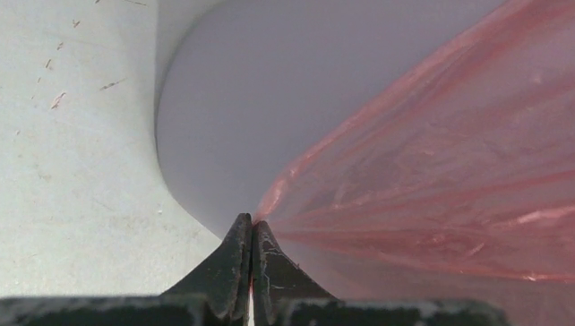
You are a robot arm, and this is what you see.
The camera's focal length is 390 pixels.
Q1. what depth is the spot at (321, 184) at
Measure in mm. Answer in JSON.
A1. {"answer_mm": 182}

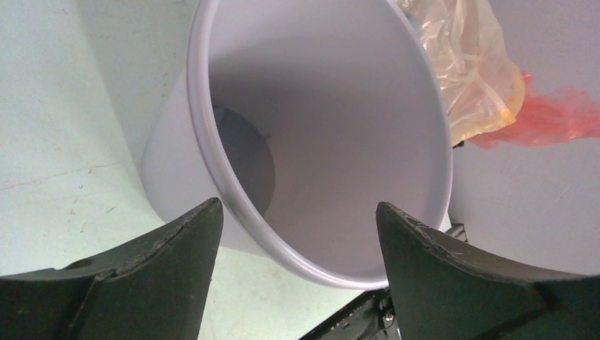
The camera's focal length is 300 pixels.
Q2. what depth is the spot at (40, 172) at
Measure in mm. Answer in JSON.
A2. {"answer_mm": 306}

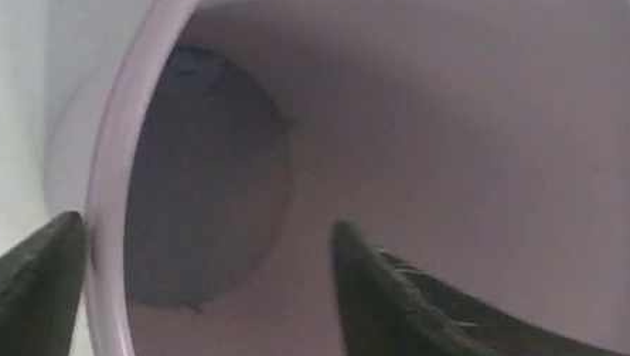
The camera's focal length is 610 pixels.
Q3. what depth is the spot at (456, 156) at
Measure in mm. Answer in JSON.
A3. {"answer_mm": 340}

